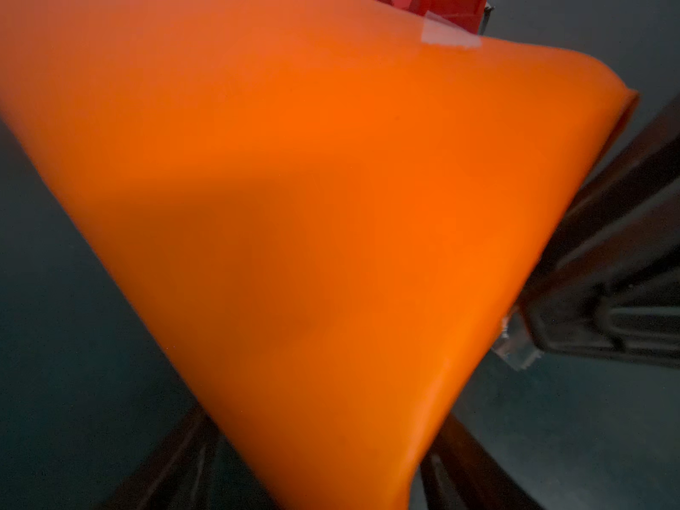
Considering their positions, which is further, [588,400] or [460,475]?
[588,400]

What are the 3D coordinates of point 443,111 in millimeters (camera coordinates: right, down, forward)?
(27, -35, 75)

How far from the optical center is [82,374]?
109 mm

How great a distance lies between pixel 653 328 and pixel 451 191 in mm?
58

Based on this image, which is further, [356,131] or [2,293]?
[2,293]

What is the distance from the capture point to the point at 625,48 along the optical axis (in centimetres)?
30.4

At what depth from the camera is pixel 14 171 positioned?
0.496 feet

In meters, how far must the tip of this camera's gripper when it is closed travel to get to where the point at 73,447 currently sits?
0.09

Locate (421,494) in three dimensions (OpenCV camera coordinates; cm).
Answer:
(2.7, 7.7, 10.4)

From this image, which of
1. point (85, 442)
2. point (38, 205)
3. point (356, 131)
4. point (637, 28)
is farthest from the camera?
point (637, 28)

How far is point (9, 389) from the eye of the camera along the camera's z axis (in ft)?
0.34

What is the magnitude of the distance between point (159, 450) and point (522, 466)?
126 mm

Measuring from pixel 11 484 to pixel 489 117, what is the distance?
0.609ft

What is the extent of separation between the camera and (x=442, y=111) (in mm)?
75

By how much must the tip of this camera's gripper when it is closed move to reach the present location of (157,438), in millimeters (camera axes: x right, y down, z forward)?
(-59, 16, 7)

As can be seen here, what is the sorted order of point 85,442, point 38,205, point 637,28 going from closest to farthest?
1. point 85,442
2. point 38,205
3. point 637,28

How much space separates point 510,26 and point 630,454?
357 millimetres

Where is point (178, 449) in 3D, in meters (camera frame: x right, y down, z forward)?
(-0.039, 0.043, 0.067)

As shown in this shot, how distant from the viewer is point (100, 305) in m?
0.12

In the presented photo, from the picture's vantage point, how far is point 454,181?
0.07 metres

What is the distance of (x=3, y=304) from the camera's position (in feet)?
0.38

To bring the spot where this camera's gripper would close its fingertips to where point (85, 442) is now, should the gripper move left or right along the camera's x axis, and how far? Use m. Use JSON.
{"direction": "left", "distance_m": 0.084}

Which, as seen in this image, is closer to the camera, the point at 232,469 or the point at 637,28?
the point at 232,469

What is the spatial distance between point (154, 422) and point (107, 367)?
0.100 feet

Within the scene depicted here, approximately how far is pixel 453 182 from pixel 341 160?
0.03 metres

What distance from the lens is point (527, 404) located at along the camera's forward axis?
0.13 m

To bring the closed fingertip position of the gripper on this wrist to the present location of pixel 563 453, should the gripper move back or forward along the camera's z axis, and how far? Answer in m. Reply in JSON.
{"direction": "forward", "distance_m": 0.025}
